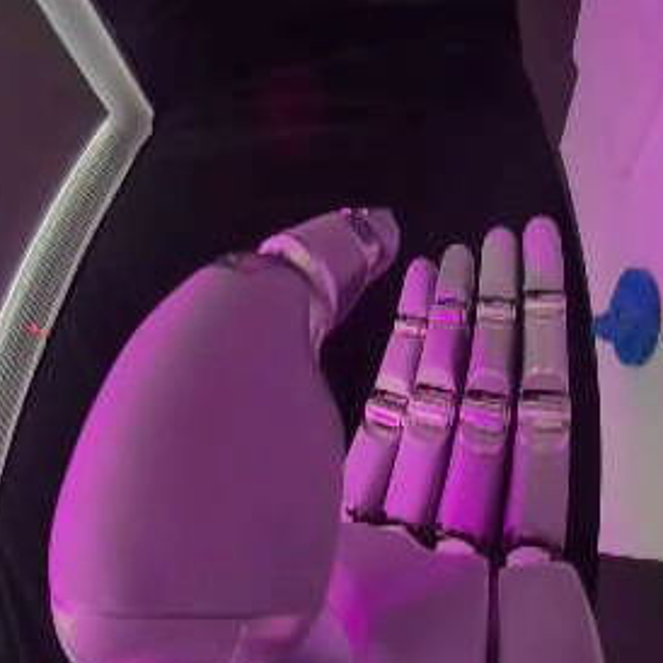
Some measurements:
1. What depth does the camera see the spot at pixel x=204, y=114 at? Tell me briefly.
About 116.0 cm from the camera.
2. How far does the camera sit from the spot at pixel x=37, y=361? Tell me briefly.
108.3 cm or so.
3. Which of these two is further from the camera: the spot at pixel x=216, y=32, the spot at pixel x=310, y=136? Tell me briefly.
The spot at pixel x=216, y=32, I'd say.
4. How do the spot at pixel x=44, y=422 and the spot at pixel x=589, y=136 compare, which is closer to the camera? Tell me briefly.
Looks like the spot at pixel x=589, y=136.
5. How far off is the spot at pixel x=56, y=332 from whoever took this picture? Tell me briefly.
110.9 cm from the camera.
6. The spot at pixel x=44, y=422 to the spot at pixel x=310, y=136, how far? Answer in a sentence.
It's about 132.3 cm.
